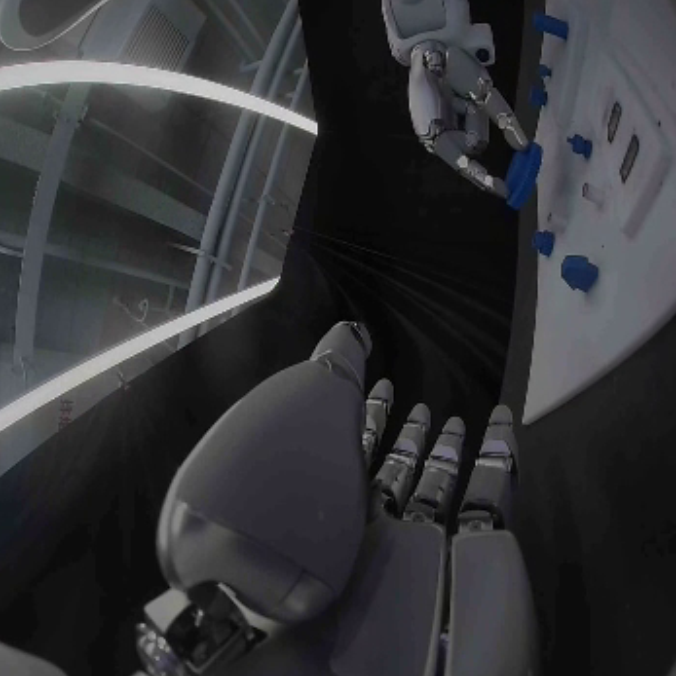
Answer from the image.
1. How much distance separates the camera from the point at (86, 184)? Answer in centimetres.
~118 cm
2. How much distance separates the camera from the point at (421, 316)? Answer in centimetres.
~100 cm
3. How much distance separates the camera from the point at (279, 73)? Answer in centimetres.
~208 cm
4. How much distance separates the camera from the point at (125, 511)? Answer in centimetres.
~46 cm
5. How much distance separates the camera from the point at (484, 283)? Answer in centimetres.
~105 cm
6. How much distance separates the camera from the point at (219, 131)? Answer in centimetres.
~207 cm
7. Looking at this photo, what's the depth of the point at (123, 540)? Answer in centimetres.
~42 cm
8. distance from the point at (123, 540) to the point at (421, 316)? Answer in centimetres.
~108 cm
